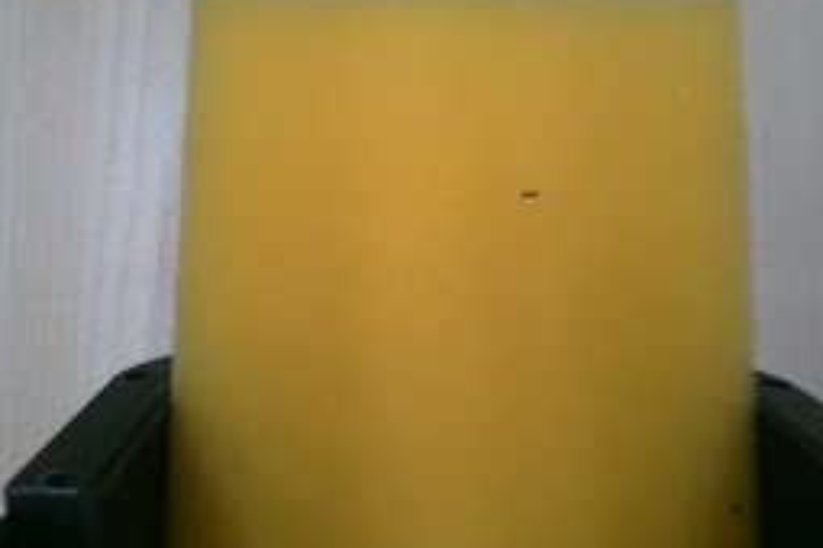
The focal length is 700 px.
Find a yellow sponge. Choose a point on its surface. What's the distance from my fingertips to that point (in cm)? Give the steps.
Where the fingertips would meet: pixel (428, 385), depth ≈ 11.2 cm
Yellow sponge: pixel (463, 536), depth ≈ 8.0 cm
Forward = object depth - fingertip depth = 8.0 - 11.2 = -3.2 cm
Right of the fingertips ≈ 0.1 cm
Down from the fingertips ≈ 1.5 cm
Total distance = √(forward² + right² + down²) = √((-3.2)² + 0.1² + 1.5²) = 3.5 cm
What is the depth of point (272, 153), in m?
0.085
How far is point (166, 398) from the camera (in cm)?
8.5
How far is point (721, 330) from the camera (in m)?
0.084
